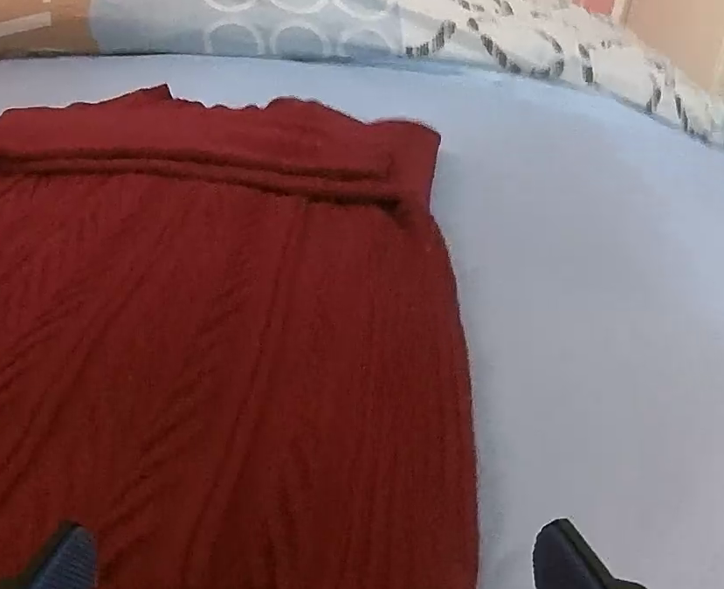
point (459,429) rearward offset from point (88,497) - 50 mm
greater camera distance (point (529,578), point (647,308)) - point (647,308)
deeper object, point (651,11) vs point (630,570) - point (651,11)
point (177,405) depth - 189 mm
